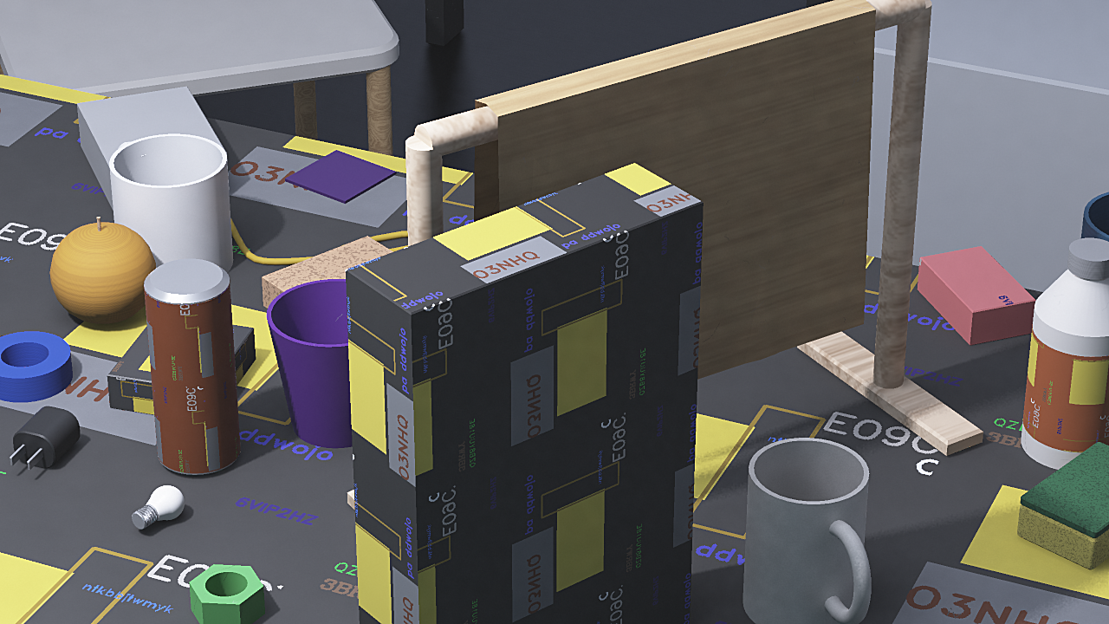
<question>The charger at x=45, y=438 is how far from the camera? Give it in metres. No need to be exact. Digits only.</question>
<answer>1.8</answer>
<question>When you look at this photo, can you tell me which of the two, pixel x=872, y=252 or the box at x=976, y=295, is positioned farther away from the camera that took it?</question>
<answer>pixel x=872, y=252</answer>
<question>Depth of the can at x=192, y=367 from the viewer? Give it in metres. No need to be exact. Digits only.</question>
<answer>1.8</answer>
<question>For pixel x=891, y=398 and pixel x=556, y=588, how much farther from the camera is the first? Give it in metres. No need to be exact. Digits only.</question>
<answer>0.3</answer>
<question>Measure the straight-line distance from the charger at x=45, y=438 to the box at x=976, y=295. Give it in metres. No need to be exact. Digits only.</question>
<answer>0.6</answer>
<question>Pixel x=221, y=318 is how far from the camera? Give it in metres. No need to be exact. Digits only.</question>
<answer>1.8</answer>
